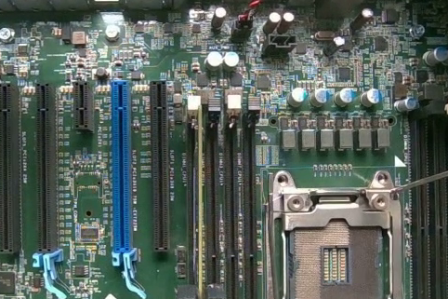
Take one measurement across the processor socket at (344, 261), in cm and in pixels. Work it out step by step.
True size ≈ 7.7 cm
Edge pixels: (267, 261), (402, 261)
Apparent size = 402 - 267 = 135 px
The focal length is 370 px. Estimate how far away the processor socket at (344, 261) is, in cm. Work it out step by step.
Depth = focal length * true size / apparent size = 370 * 7.7 / 135 = 21.1 cm
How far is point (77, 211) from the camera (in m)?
0.205
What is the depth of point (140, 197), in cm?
20.5
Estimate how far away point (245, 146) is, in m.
0.204
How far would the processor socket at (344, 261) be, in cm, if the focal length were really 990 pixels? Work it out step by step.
Depth = focal length * true size / apparent size = 990 * 7.7 / 135 = 56.5 cm
